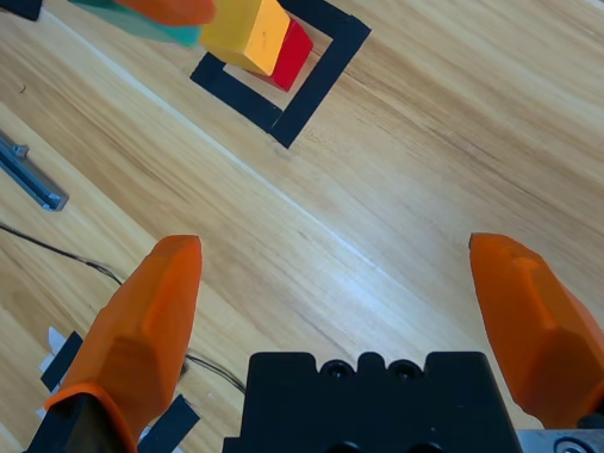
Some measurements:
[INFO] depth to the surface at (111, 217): 38.7 centimetres
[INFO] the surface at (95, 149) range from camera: 39.4 centimetres
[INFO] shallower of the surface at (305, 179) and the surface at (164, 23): the surface at (164, 23)
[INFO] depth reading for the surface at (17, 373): 41.4 centimetres
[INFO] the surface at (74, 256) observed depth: 39.8 centimetres
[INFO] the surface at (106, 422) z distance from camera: 8.7 centimetres
